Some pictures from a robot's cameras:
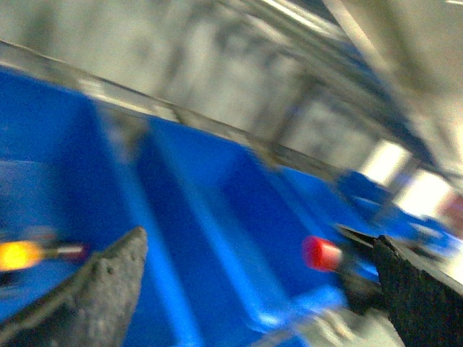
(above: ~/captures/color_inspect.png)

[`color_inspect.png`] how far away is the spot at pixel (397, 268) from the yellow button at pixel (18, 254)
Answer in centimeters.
about 41 cm
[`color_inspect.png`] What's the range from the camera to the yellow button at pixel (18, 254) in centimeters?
about 35 cm
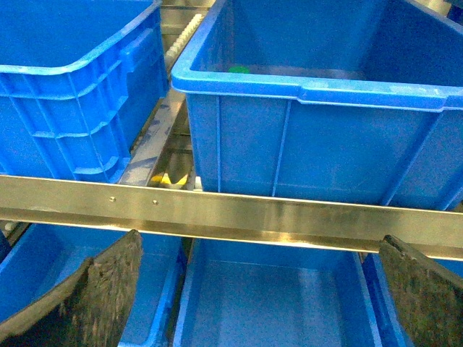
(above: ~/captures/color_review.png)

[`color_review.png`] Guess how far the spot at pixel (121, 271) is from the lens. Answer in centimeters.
about 9 cm
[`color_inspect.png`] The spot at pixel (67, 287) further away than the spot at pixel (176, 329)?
no
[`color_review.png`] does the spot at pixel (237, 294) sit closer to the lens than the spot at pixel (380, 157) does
no
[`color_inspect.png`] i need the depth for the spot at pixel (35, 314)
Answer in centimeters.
about 6 cm
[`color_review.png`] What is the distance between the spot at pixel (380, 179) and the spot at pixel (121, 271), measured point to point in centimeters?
about 31 cm
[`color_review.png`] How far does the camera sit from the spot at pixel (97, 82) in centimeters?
about 32 cm
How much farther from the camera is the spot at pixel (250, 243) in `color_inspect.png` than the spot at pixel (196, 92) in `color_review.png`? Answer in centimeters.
49 cm
